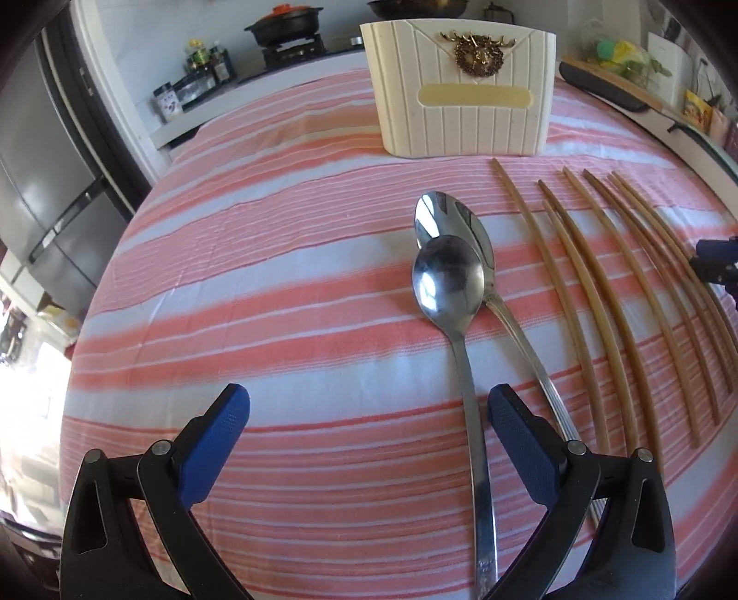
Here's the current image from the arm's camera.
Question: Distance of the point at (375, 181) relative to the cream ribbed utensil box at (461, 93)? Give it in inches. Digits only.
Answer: 4.0

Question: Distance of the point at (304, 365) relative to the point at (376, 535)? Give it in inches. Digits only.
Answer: 3.3

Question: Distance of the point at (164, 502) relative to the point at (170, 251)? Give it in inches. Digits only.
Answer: 9.1

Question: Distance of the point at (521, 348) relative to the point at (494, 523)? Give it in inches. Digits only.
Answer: 3.1

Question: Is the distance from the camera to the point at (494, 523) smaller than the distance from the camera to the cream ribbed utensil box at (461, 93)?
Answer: yes

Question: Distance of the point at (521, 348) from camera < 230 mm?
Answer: yes

